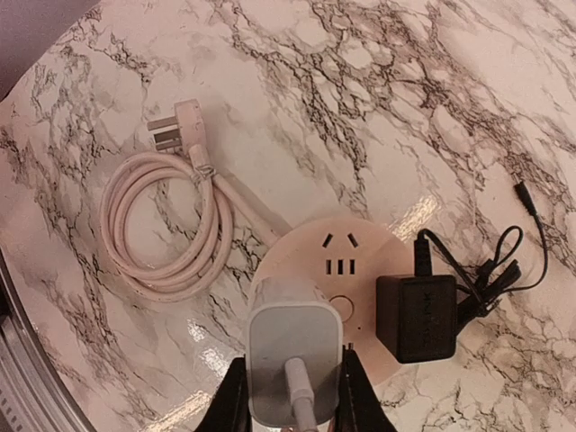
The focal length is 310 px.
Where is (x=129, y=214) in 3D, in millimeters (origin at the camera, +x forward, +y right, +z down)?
(212, -112, 1)

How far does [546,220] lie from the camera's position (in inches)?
6.96

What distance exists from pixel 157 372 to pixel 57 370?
110 millimetres

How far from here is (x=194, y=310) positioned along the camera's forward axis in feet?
0.642

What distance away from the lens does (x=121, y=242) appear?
0.207 m

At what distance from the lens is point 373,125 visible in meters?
0.204

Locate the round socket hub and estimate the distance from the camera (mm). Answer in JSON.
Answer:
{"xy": [310, 252], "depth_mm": 166}

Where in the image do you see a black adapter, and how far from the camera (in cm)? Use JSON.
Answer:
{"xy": [416, 317], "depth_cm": 10.9}

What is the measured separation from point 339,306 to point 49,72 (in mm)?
374

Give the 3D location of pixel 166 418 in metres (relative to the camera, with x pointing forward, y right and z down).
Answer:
(0.184, -0.083, 0.149)

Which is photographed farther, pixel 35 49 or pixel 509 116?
pixel 35 49

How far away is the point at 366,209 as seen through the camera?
0.195 metres

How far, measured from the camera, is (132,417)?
18.6 cm

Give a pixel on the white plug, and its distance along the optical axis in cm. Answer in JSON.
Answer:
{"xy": [294, 360], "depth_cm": 8.2}

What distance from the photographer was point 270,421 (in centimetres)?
6.0

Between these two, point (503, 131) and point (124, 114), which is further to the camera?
point (124, 114)

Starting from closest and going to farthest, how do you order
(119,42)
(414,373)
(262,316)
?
(262,316), (414,373), (119,42)

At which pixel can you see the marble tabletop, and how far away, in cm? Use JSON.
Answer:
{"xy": [450, 108], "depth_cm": 20.0}

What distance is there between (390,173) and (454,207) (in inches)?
2.02

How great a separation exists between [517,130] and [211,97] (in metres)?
0.243

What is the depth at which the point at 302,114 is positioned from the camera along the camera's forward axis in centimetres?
21.1

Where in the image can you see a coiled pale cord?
[166,225]
